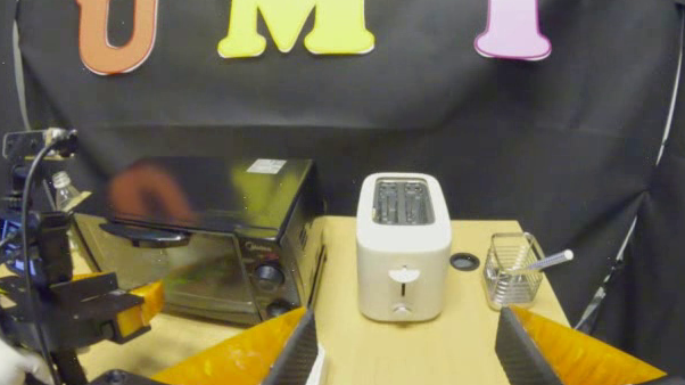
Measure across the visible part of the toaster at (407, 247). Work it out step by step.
Actual span ≈ 10.7 cm
Edge pixels: (357, 247), (451, 247)
Apparent span = 451 - 357 = 94 px
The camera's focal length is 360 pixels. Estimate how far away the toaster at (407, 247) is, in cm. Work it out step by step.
Distance from the camera = focal length · actual span / apparent span = 360 · 10.7 / 94 = 41.0 cm
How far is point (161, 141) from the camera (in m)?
0.767
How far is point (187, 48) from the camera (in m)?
0.684
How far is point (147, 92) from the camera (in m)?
0.715
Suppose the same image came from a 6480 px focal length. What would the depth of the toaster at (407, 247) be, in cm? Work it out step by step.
Distance from the camera = focal length · actual span / apparent span = 6480 · 10.7 / 94 = 737.6 cm
